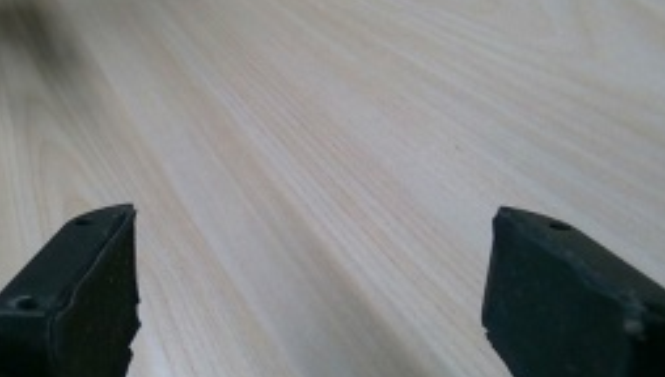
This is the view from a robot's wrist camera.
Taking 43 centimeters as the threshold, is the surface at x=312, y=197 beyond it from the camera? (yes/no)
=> No.
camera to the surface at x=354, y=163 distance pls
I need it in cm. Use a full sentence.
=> Seen from the camera, the surface at x=354, y=163 lies at a depth of 18.3 centimeters.
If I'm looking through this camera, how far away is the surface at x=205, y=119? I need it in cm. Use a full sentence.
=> The z-distance from the camera to the surface at x=205, y=119 is 21.5 centimeters.
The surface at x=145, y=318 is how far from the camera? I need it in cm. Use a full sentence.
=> Measured from the camera, the surface at x=145, y=318 is 16.9 centimeters away.
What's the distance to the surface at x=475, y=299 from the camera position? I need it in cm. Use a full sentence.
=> Measured from the camera, the surface at x=475, y=299 is 14.7 centimeters away.
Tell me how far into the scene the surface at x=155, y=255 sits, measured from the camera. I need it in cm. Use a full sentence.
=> The surface at x=155, y=255 has a depth from the camera of 18.2 centimeters.
